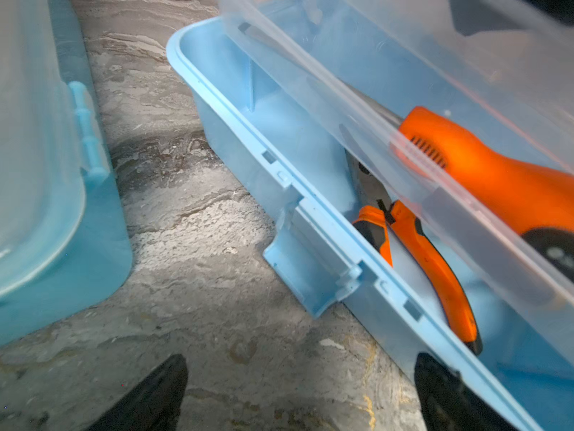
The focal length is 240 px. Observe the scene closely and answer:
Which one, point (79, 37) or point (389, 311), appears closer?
point (389, 311)

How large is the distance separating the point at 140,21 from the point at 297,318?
0.284 meters

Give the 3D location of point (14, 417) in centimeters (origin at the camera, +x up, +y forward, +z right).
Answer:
(-8.5, 12.1, -12.2)

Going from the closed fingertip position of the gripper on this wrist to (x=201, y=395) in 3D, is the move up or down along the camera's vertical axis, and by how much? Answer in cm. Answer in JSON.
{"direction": "down", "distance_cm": 3.9}

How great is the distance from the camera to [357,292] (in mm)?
116

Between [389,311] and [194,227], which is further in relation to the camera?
[194,227]

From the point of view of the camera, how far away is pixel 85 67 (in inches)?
7.76

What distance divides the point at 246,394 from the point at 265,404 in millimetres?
11

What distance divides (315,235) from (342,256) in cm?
1.4

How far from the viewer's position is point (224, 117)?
11.0 cm

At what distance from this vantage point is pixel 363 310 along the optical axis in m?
0.125

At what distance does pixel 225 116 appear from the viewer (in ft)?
0.360

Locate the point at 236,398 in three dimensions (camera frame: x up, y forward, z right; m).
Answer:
(-0.087, 0.130, -0.025)

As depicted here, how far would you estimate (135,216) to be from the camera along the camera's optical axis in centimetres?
15.9

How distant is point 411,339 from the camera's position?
0.098 metres

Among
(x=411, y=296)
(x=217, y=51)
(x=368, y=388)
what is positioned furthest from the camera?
(x=217, y=51)

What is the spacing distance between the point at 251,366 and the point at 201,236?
0.077 meters

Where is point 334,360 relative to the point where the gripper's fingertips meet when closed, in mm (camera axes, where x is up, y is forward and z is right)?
(-30, 41, 21)

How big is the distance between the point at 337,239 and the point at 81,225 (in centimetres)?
9.7

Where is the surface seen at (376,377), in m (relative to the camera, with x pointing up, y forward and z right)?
(-0.085, 0.137, 0.051)

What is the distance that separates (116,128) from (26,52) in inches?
3.51

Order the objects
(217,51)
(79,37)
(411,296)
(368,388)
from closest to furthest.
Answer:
1. (411,296)
2. (368,388)
3. (217,51)
4. (79,37)

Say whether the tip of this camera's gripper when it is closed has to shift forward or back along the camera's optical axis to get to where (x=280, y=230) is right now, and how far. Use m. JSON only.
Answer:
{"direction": "forward", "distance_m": 0.038}

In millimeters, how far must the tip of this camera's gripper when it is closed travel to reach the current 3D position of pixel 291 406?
57

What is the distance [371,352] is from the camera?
14.1cm

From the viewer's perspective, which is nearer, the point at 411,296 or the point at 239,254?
the point at 411,296

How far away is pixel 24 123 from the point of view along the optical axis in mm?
88
